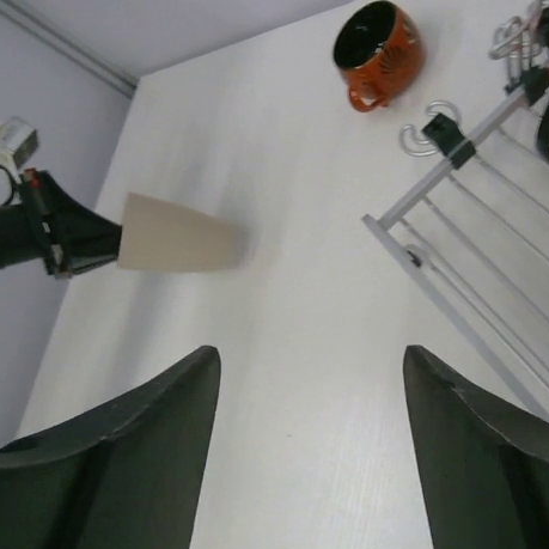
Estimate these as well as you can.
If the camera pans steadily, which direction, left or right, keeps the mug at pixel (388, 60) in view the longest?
right
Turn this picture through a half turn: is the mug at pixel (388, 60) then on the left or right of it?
left
